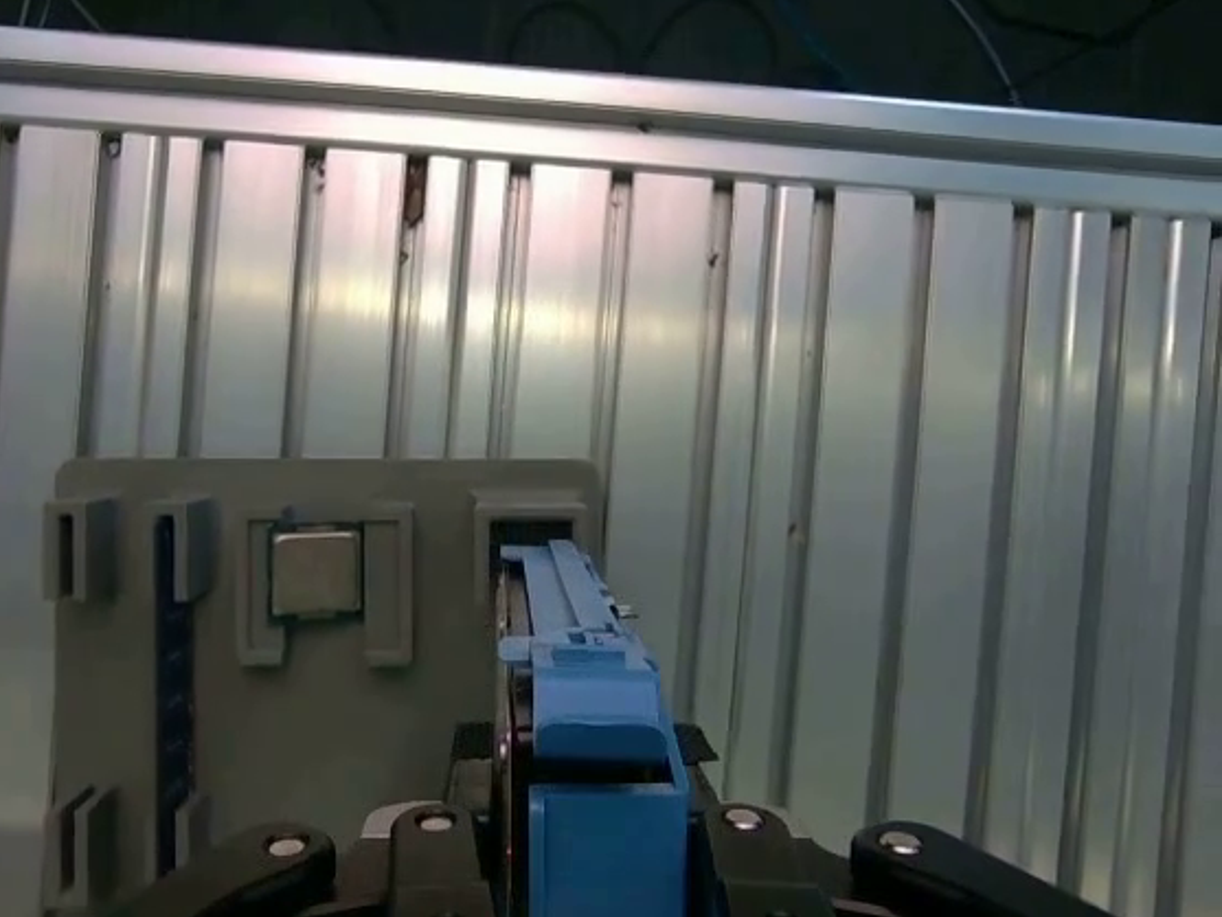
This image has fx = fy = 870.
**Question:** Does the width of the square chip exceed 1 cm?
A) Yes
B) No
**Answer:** A

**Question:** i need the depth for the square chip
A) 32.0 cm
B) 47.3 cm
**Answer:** A

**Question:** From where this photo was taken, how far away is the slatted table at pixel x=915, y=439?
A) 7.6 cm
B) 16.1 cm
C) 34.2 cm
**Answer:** C

